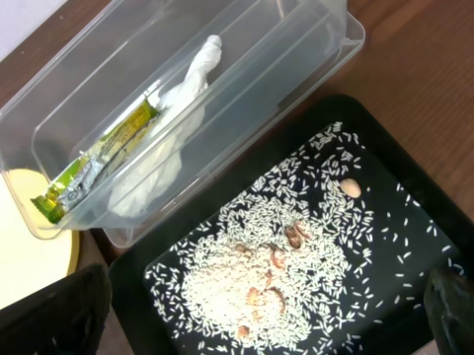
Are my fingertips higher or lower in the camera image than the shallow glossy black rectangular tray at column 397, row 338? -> In the camera image, the fingertips appear higher than the shallow glossy black rectangular tray at column 397, row 338.
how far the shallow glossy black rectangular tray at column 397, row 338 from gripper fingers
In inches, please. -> About 7.9 inches from the shallow glossy black rectangular tray.
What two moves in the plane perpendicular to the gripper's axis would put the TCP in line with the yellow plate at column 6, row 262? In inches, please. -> Aligning the claw with the yellow plate at column 6, row 262 in the gripper's frame takes 11.5 inches left and 6.5 inches down.
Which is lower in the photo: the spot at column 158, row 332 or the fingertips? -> In the photo, the spot at column 158, row 332 appears lower than the fingertips.
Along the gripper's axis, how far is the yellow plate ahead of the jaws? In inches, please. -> About 8.3 inches, forward only.
